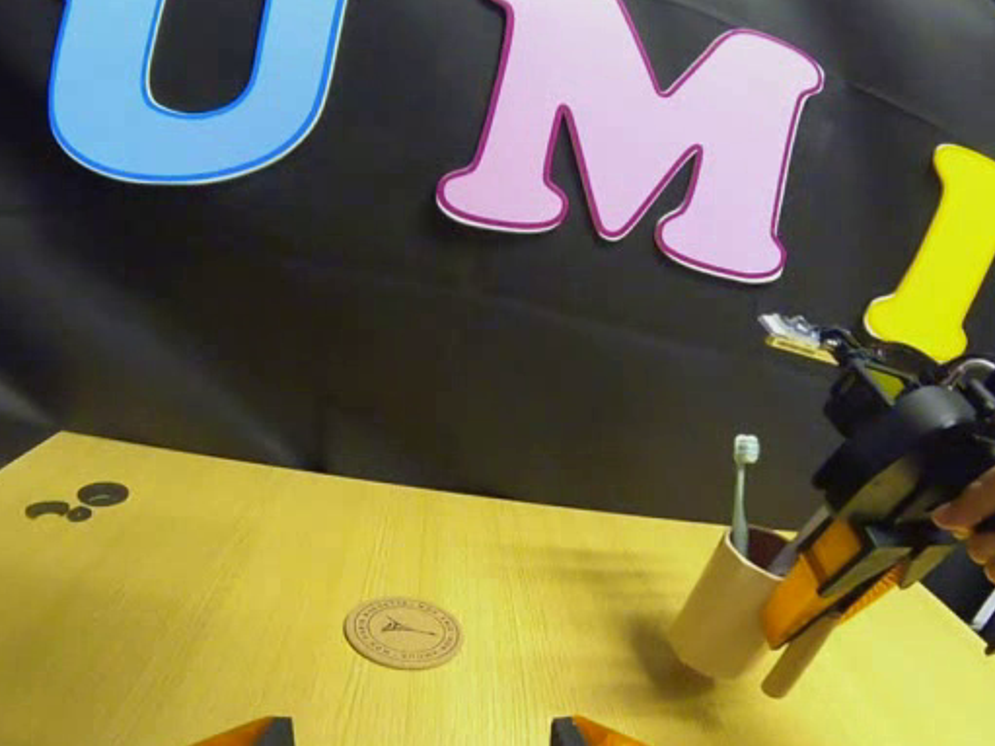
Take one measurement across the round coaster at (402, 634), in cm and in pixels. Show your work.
True span ≈ 9.2 cm
Edges: (345, 634), (462, 634)
Span in the image = 462 - 345 = 117 px
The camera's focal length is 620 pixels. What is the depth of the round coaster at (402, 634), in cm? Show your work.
Depth = focal length × true span / span in the image = 620 × 9.2 / 117 = 48.8 cm
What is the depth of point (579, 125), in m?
0.48
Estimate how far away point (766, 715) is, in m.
0.39
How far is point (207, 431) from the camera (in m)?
0.68
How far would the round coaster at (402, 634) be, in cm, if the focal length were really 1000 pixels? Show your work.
Depth = focal length × true span / span in the image = 1000 × 9.2 / 117 = 78.6 cm
